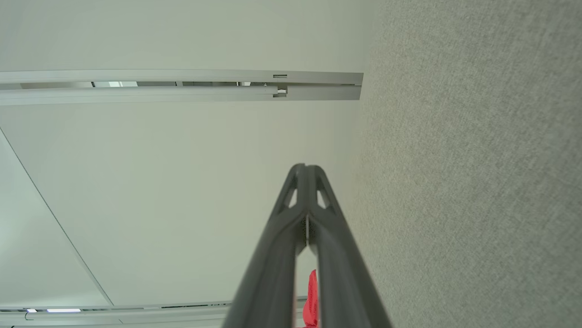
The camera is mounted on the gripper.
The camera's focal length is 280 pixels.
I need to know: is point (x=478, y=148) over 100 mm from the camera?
Yes
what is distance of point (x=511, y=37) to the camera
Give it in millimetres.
137 mm from the camera.
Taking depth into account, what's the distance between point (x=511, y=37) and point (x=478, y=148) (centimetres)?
I'd say 6.3 cm.
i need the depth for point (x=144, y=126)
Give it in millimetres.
Approximately 718 mm.
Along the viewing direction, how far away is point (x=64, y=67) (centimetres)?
Approximately 64.8 cm.
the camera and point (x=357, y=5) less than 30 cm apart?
No
